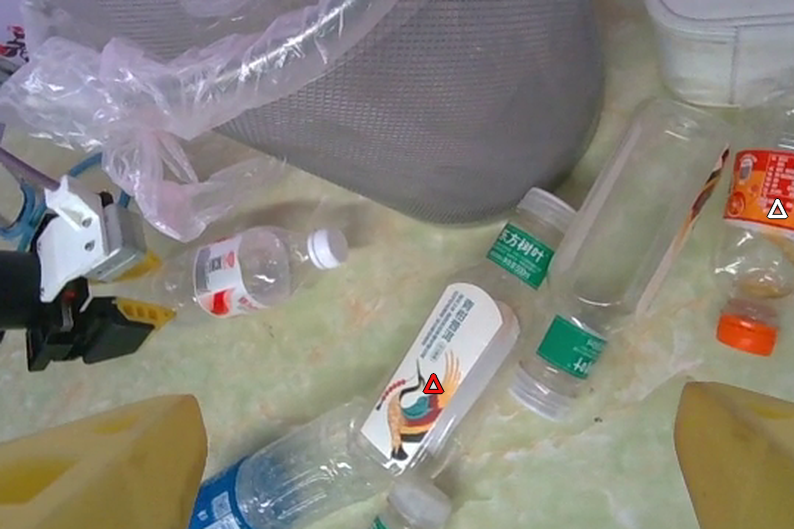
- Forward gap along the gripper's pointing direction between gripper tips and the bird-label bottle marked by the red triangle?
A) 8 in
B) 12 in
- A
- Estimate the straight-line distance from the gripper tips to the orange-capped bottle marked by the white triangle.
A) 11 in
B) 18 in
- A
